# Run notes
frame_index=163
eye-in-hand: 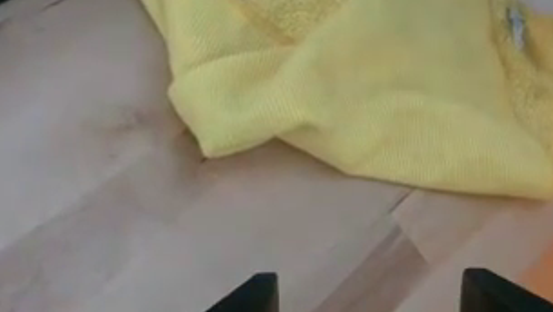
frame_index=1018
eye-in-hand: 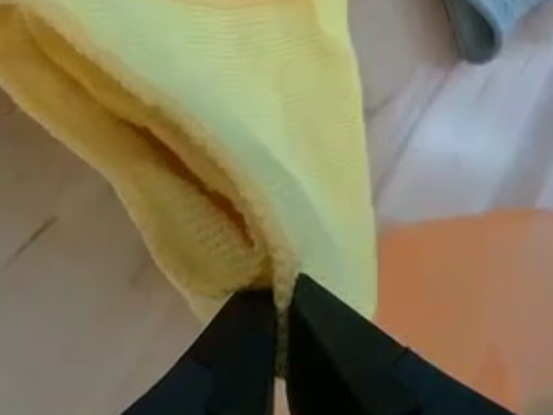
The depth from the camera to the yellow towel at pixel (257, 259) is 0.11 m.
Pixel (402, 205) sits 0.28 m from the camera.
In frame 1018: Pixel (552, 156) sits 0.39 m from the camera.
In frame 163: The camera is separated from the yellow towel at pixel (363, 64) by 0.29 m.
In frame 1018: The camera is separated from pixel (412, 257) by 0.28 m.
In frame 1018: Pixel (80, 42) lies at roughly 0.11 m from the camera.
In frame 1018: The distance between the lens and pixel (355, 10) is 0.26 m.
